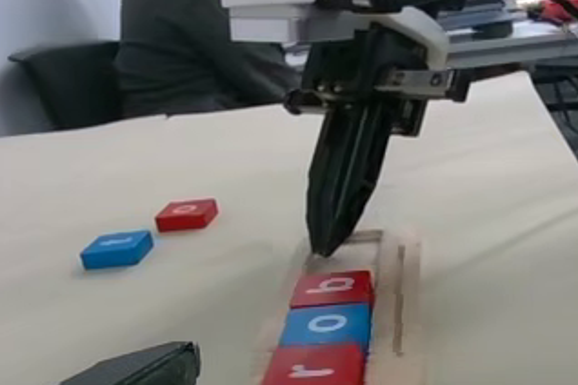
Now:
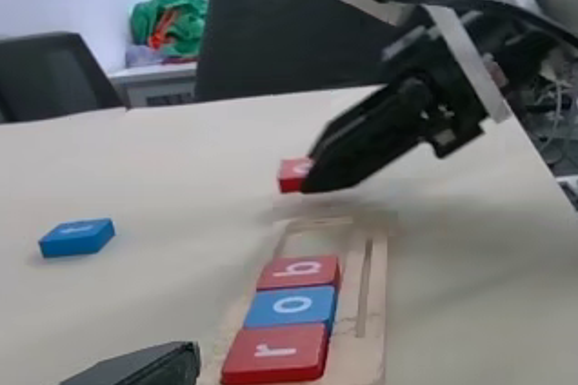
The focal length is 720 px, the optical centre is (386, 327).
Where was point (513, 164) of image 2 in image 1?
[546, 166]
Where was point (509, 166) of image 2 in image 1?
[543, 169]
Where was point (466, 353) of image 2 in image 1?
[504, 372]
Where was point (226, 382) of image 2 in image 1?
out of view
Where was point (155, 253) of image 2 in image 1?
[193, 266]
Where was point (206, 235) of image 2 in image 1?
[243, 247]
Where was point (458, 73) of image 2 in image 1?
moved
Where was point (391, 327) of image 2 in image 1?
[428, 345]
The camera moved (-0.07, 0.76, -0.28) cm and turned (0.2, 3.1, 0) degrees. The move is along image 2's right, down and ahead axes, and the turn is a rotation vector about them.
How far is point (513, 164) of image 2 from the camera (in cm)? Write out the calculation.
In image 1: (546, 166)
Lens distortion: small
Corrected for the turn = (546, 166) rotated by (-0.2, -3.1, 0) degrees = (505, 170)
Disparity in x = 505 - 513 = -8 px, too small to triangulate
Depth by eye ≈ 45.4 cm
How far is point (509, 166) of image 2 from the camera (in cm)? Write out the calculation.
In image 1: (543, 169)
Lens distortion: small
Corrected for the turn = (543, 169) rotated by (-0.2, -3.1, 0) degrees = (503, 173)
Disparity in y = 173 - 166 = 7 px, too small to triangulate
Depth by eye ≈ 45.5 cm
